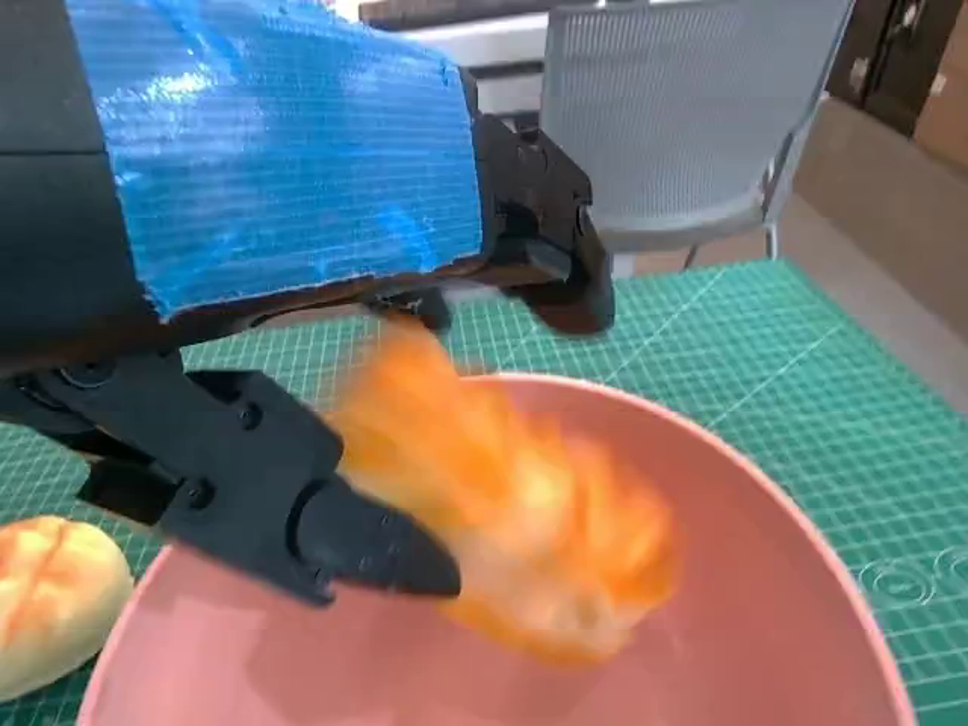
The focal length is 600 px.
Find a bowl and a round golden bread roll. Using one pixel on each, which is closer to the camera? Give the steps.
Bowl: pixel (767, 639), depth ≈ 17.8 cm
Round golden bread roll: pixel (65, 575), depth ≈ 23.9 cm
Compare the depths: 17.8 < 23.9
Answer: bowl
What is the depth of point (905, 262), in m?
1.691
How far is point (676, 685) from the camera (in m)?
0.201
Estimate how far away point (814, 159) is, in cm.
227.8
